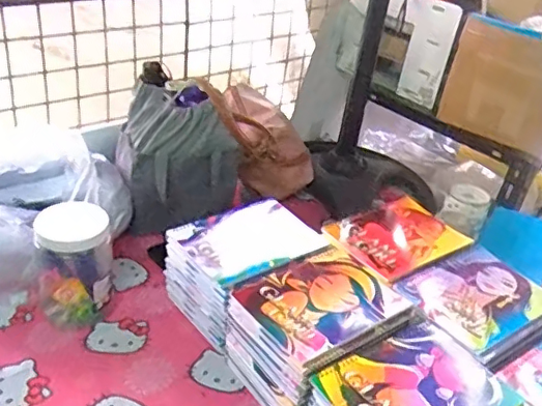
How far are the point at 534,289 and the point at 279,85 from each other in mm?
732

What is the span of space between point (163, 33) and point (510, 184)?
28.34 inches

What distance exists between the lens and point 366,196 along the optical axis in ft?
4.105

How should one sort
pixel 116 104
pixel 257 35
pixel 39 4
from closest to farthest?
pixel 39 4 < pixel 116 104 < pixel 257 35

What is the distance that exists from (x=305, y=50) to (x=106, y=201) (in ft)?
2.050

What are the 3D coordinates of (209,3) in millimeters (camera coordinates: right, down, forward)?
(-116, -377, 1120)

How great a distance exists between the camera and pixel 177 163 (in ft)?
3.196

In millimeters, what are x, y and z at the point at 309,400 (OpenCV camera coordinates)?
(44, 227, 683)

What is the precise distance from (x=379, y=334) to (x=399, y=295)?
0.085 m

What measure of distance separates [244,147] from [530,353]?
1.840 feet

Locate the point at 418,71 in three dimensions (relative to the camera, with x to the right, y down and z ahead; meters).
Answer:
(0.308, -0.275, 1.243)

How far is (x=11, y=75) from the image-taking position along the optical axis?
0.937 m

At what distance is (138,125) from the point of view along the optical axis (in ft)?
3.317

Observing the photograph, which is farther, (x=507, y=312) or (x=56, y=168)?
(x=56, y=168)

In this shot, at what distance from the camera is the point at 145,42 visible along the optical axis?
1.069 m

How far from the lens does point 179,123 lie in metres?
0.991

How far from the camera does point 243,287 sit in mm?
786

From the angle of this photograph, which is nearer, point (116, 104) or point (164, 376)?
point (164, 376)

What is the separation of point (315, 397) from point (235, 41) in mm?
779

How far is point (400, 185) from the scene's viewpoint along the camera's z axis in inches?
50.04

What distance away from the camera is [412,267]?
0.869 metres

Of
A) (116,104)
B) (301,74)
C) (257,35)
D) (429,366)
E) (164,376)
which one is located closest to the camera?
(429,366)

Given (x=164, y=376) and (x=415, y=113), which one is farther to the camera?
(x=415, y=113)
